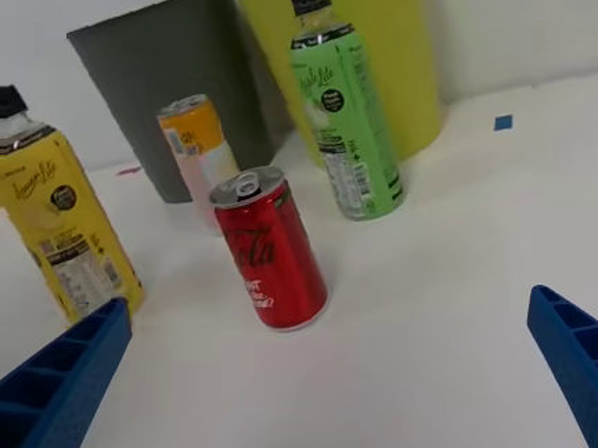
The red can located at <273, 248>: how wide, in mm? 50 mm
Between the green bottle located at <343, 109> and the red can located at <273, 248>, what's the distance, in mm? 145 mm
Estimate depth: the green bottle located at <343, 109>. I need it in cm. 44.5 cm
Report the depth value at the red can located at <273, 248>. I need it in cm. 34.8 cm
